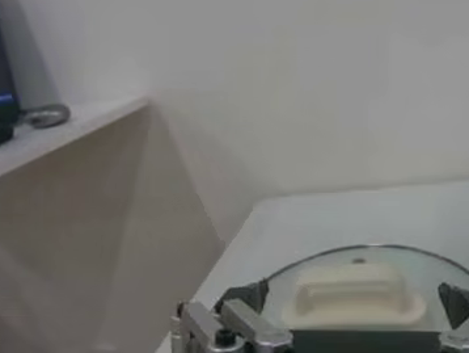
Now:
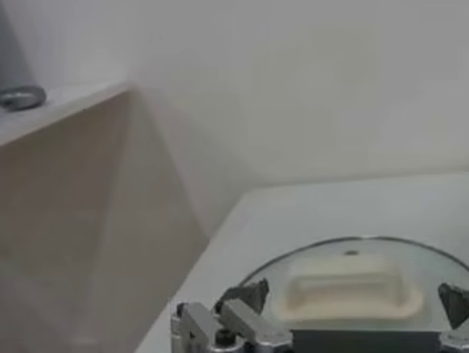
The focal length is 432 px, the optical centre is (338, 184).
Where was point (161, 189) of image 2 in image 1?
[178, 199]
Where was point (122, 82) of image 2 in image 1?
[140, 97]
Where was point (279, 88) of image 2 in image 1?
[290, 101]
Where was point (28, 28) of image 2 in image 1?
[52, 48]
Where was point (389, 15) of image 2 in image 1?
[395, 29]
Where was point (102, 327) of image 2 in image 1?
[122, 333]
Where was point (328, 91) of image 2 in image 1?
[337, 103]
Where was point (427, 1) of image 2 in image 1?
[432, 15]
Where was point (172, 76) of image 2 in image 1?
[187, 91]
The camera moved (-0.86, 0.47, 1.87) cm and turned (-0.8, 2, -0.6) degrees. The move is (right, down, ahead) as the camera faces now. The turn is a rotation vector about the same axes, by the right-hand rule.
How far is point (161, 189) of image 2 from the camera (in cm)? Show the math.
Same point in image 1: (178, 199)
Lens distortion: small
With the camera's turn undone = (178, 199) rotated by (0.8, -2, 0.6) degrees = (161, 191)
Parallax in y = 191 - 189 = 2 px, too small to triangulate
Depth by eye ~ 78.4 cm
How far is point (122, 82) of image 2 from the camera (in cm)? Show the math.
Same point in image 1: (140, 97)
Lens distortion: small
With the camera's turn undone = (140, 97) rotated by (0.8, -2, 0.6) degrees = (122, 87)
Parallax in y = 87 - 82 = 5 px, too small to triangulate
Depth by eye ~ 69.9 cm
